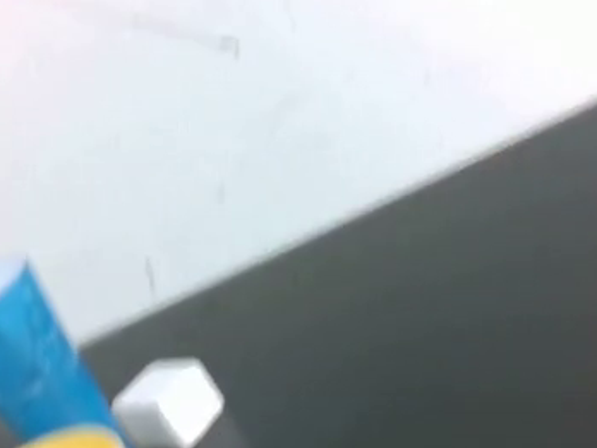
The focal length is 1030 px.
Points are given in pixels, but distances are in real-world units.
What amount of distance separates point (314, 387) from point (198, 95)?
7.94 inches

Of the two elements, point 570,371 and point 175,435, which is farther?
point 175,435

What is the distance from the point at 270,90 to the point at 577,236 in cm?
19.7

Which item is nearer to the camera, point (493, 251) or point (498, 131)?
point (493, 251)

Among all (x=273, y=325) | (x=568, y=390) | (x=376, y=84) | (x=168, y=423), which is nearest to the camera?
(x=568, y=390)

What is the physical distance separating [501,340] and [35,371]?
177 mm

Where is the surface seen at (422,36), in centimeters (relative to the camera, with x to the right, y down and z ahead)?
(6.5, -9.8, 55.8)

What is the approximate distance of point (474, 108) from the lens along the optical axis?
576 mm

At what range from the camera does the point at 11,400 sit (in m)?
0.382

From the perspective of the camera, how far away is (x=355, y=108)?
0.573 meters

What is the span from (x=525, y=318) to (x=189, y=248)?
247mm

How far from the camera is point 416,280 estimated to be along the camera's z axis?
0.473 metres

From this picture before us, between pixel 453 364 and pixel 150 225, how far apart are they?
0.811 feet

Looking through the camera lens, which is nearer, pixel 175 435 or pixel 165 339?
pixel 175 435

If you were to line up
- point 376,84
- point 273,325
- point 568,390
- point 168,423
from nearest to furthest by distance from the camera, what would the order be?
point 568,390
point 168,423
point 273,325
point 376,84

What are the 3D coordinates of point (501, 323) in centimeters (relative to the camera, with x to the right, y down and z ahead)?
(7.9, 3.9, 41.0)

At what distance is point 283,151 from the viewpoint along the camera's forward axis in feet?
1.905

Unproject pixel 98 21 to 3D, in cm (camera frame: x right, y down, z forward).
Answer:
(-10.6, -10.7, 54.8)

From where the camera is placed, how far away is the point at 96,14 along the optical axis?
1.793ft

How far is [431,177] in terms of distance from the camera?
0.590 m

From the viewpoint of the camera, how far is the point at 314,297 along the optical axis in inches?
19.87

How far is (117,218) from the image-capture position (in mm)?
593

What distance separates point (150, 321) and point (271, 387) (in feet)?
0.481
